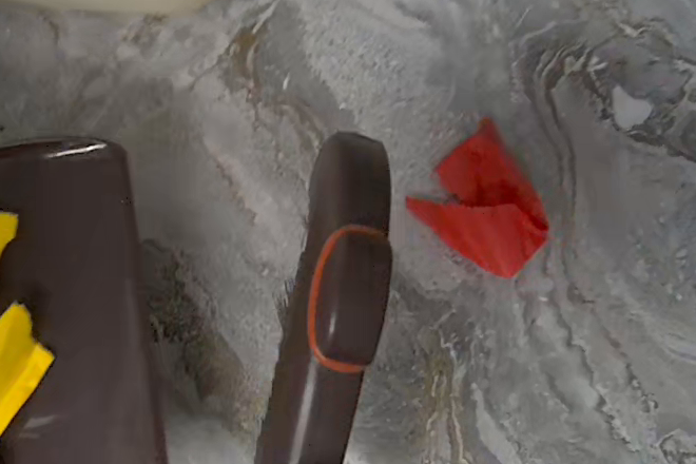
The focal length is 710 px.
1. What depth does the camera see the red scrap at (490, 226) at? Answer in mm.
Somewhere near 330 millimetres.
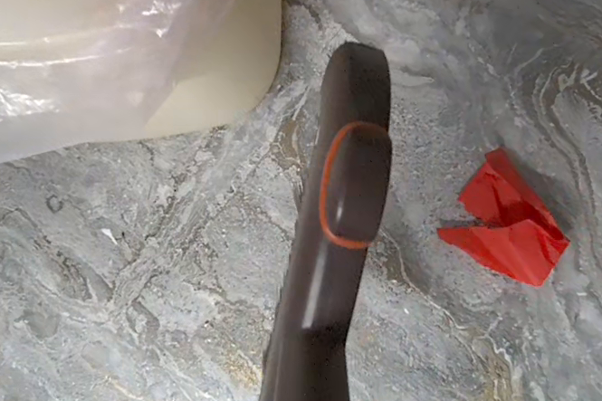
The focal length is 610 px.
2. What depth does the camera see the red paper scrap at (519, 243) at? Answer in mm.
Somewhere near 317 millimetres.
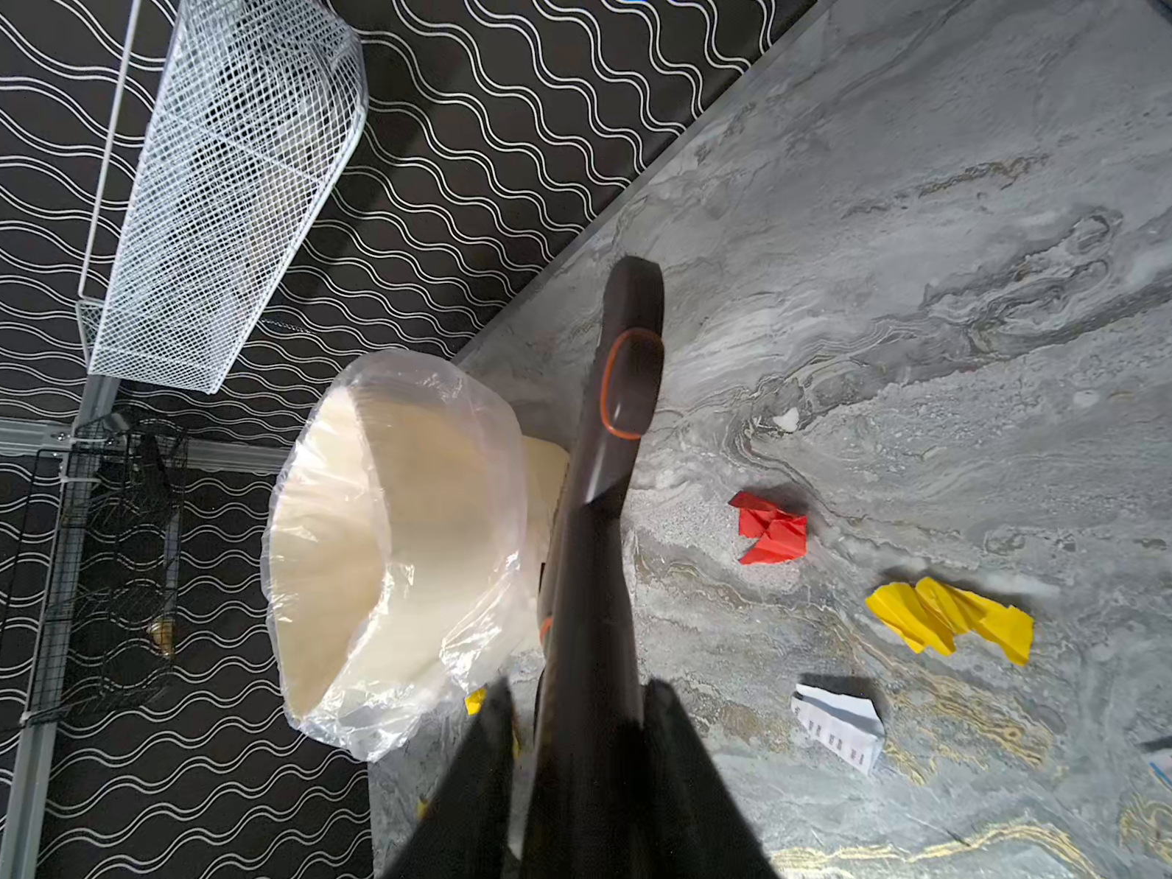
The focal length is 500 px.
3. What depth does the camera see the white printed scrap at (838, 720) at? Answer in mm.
Somewhere near 361 millimetres.
